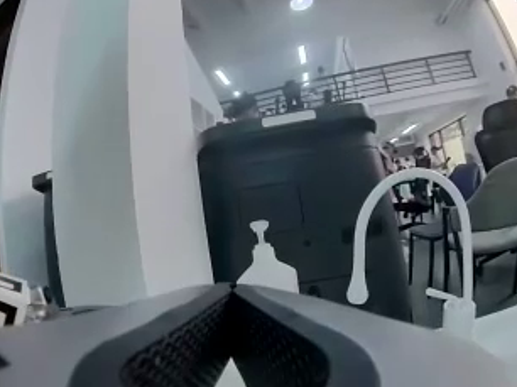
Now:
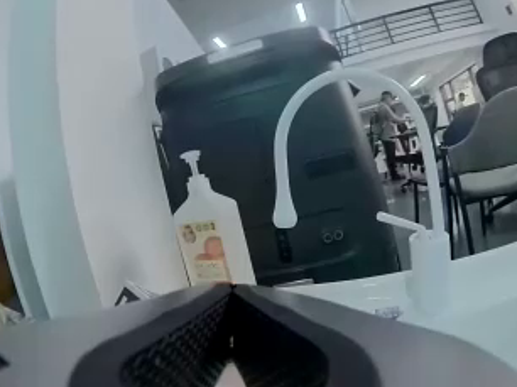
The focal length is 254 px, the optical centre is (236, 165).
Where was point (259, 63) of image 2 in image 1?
[299, 132]
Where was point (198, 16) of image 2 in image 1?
[205, 49]
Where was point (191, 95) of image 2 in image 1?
[236, 153]
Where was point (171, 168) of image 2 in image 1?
[211, 221]
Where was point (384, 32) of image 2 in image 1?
[381, 81]
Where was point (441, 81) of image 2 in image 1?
[431, 130]
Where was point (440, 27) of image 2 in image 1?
[435, 80]
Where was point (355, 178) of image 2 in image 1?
[382, 243]
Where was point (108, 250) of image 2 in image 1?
hidden
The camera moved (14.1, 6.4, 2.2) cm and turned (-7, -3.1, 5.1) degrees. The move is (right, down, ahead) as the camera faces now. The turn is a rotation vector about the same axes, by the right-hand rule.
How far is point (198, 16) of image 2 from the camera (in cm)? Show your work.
Match in image 1: (205, 49)
Lens distortion: too large to triangulate
Depth by eye: about 518.6 cm
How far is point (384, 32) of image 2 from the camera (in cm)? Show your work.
Match in image 1: (381, 81)
Lens distortion: too large to triangulate
Depth by eye: about 462.9 cm
